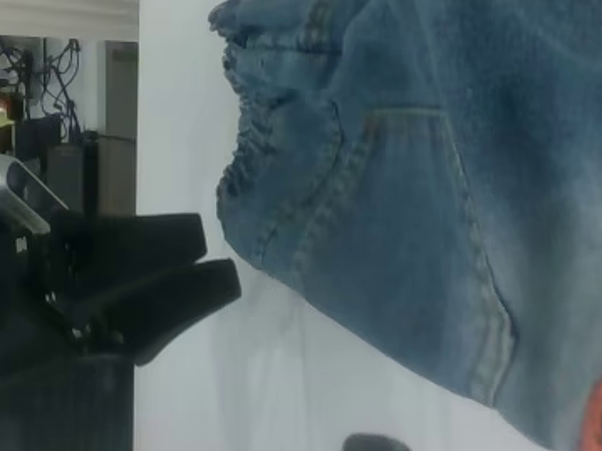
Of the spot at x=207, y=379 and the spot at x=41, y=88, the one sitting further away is the spot at x=41, y=88.
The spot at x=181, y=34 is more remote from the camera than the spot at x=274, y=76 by 32.6 cm.
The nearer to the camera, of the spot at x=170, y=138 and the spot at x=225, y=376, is the spot at x=225, y=376.
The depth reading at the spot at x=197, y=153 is 74.6 cm.
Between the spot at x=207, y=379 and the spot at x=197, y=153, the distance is 16.6 cm.
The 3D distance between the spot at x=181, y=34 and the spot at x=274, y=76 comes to 34.5 cm.
